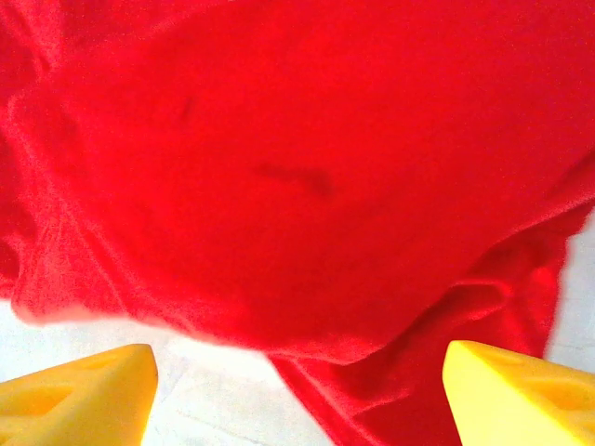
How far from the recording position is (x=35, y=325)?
0.771ft

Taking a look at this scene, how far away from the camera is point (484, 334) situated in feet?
0.505

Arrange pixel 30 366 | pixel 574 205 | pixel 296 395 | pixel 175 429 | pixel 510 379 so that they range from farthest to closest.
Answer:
pixel 30 366
pixel 175 429
pixel 296 395
pixel 574 205
pixel 510 379

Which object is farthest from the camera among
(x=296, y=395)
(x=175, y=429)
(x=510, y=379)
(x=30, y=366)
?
(x=30, y=366)

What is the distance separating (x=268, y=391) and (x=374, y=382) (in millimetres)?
57

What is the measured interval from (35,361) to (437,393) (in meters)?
0.242

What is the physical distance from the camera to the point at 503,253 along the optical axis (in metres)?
0.152

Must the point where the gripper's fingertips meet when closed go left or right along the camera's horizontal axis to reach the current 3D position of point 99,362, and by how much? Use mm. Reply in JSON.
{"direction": "left", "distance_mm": 44}

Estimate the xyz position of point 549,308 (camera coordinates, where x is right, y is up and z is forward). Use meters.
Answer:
(0.106, -0.035, 0.150)

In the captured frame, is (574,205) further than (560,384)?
Yes

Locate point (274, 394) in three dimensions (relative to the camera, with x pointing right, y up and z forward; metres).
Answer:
(-0.010, -0.088, 0.187)

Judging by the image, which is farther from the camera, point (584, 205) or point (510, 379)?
point (584, 205)

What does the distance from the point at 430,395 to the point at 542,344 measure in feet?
0.166

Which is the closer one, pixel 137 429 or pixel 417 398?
pixel 137 429

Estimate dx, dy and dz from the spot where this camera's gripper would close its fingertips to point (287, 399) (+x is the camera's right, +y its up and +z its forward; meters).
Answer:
(-0.004, -0.054, 0.093)

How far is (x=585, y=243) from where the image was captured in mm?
148

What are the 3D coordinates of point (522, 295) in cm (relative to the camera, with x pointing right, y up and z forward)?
(9.6, -3.0, 15.1)

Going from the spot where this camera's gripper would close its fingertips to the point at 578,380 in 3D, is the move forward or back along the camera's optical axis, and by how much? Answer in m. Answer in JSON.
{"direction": "back", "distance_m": 0.024}

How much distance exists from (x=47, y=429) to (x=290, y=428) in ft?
0.494

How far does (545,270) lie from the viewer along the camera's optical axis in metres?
0.150

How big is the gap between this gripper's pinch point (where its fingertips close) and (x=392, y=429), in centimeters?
9.9

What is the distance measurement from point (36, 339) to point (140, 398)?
0.200 m

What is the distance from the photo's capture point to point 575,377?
70 millimetres

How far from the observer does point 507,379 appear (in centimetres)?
6.9

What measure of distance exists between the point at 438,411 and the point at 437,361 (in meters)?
0.021

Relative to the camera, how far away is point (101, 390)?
0.070 m

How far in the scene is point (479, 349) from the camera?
82mm
